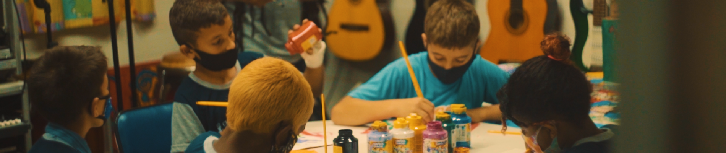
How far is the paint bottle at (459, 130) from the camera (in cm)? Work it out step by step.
Opposite edges: (461, 103), (463, 148)
Actual span: about 17.5 cm
Apparent span = sqrt((463 - 461)^2 + (148 - 103)^2) = 45 px
Focal length: about 560 px
Depth = focal length * actual span / apparent span = 560 * 17.5 / 45 = 217.8 cm
